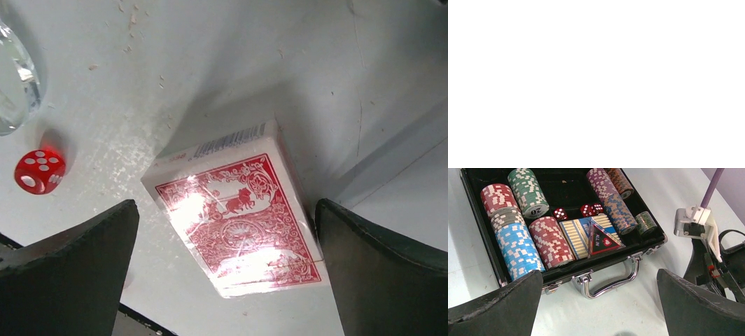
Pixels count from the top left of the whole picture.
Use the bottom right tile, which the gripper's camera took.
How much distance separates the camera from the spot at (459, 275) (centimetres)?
24.1 centimeters
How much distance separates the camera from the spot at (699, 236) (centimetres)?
24.5 centimeters
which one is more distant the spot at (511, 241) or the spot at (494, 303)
The spot at (511, 241)
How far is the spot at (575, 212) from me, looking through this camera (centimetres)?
34.2 centimeters
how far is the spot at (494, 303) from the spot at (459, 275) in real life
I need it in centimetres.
19.5 centimeters
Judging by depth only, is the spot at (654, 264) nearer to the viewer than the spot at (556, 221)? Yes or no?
No
